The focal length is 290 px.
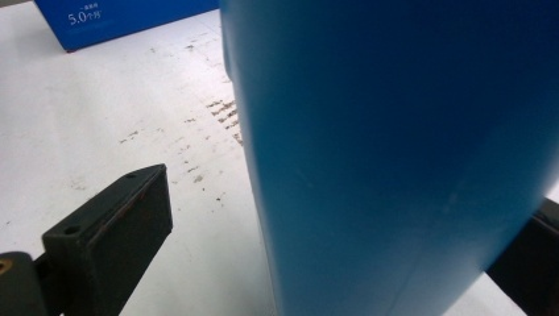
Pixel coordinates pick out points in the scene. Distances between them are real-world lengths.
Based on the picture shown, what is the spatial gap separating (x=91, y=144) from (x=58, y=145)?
0.025m

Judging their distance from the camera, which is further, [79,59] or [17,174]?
[79,59]

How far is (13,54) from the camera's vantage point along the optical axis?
12.65 inches

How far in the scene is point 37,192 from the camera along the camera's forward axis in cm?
18.5

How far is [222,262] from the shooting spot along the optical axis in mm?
150

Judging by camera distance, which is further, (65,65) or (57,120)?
(65,65)

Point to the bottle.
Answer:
(397,150)

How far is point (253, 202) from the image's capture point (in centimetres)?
17.7

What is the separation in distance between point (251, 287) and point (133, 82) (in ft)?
0.750

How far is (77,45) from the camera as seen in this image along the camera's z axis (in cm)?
32.0

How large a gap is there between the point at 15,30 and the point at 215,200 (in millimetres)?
400

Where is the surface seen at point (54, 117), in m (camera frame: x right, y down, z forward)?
(-0.189, -0.035, 0.240)

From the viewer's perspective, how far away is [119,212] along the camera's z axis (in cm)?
6.7

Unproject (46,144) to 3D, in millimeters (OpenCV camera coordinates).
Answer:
(-177, -11, 217)

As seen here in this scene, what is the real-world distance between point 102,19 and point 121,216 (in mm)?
345

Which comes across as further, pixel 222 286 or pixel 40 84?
pixel 40 84

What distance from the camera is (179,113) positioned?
0.781 ft

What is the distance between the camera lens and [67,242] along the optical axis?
2.18 inches
